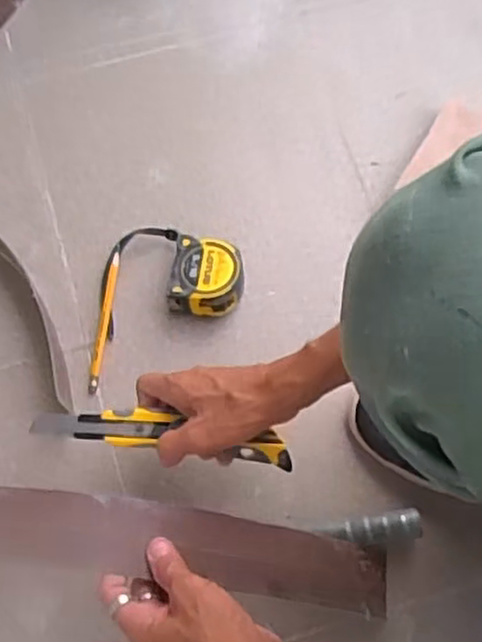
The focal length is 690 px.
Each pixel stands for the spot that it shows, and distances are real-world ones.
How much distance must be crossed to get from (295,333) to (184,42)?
33.9 cm

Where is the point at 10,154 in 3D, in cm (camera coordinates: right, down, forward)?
(-23.2, -16.4, 72.3)

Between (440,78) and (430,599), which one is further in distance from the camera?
(440,78)

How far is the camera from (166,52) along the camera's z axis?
2.516 feet

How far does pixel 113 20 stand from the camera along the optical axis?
2.532 ft

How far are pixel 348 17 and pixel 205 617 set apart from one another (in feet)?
2.124

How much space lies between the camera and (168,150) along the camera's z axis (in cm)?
72.3

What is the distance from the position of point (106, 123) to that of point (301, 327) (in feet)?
0.953

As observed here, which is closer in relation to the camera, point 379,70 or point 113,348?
point 113,348

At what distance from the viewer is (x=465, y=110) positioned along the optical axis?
747mm

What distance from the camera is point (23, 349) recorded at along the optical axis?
25.45 inches

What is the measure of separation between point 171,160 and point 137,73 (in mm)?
114

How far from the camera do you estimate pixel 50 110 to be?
0.741 meters

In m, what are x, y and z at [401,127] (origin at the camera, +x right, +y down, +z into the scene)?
(0.162, -0.191, 0.745)

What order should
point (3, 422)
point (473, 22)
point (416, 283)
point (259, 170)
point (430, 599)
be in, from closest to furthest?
point (416, 283) → point (430, 599) → point (3, 422) → point (259, 170) → point (473, 22)

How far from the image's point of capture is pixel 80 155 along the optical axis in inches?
28.23

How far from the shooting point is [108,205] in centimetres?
69.6

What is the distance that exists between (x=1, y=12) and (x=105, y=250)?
0.979 feet

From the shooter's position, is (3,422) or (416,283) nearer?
(416,283)

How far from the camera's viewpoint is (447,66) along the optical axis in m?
0.785

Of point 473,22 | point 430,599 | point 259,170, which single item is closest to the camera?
point 430,599

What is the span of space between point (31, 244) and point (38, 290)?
0.162ft

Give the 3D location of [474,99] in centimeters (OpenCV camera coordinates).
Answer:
(24.1, -22.4, 76.8)
